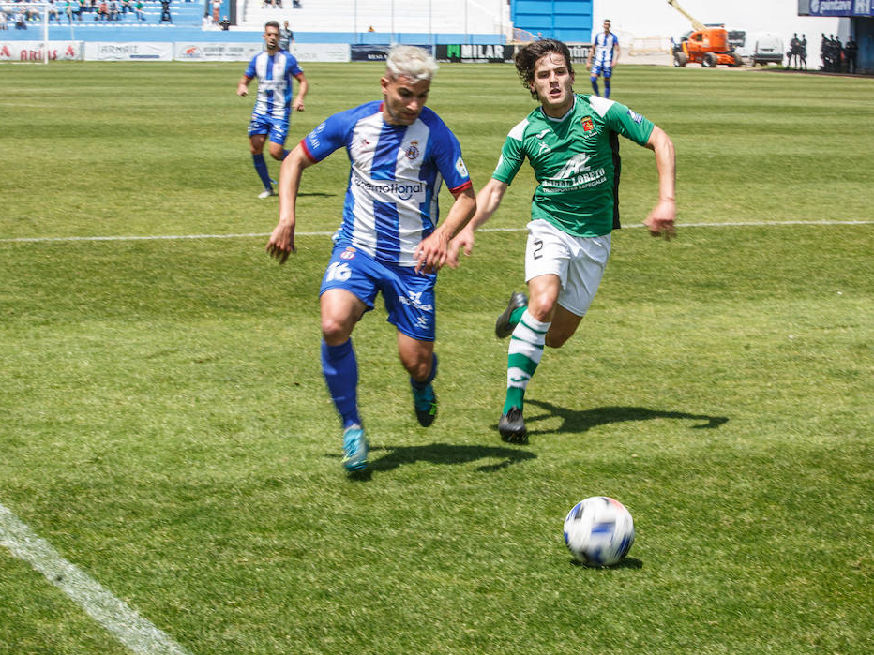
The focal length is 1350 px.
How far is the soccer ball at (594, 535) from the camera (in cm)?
548.0
